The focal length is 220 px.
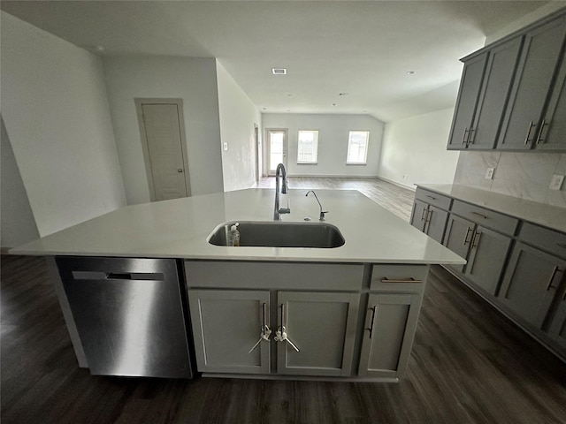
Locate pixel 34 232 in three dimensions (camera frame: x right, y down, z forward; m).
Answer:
(-2.92, 0.24, 2.60)

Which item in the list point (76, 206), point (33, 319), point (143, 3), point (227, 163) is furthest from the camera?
point (227, 163)

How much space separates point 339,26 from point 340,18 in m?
0.16

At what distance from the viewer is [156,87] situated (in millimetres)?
3514

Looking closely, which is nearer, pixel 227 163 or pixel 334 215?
pixel 334 215

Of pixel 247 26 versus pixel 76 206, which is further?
pixel 76 206

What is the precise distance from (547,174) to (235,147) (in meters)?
4.53

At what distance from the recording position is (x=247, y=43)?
2.82 metres

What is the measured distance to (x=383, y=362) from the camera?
1.25m

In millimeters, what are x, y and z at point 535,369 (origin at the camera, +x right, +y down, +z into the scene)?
(1634, 1021, 1436)

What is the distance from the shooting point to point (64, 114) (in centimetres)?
283

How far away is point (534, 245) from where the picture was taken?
160 cm

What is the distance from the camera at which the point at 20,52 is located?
236cm

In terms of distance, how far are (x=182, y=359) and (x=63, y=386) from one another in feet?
2.45

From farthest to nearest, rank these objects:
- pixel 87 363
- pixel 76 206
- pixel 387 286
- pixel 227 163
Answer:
1. pixel 227 163
2. pixel 76 206
3. pixel 87 363
4. pixel 387 286

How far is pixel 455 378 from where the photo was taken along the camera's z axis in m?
1.37

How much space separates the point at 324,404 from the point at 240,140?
5.08m

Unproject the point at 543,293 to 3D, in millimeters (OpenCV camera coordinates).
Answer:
(1815, 570, 1546)

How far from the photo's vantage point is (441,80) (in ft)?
13.8

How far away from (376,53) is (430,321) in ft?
10.9

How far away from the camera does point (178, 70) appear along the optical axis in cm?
344

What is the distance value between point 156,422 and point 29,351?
115cm

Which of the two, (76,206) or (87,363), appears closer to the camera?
(87,363)
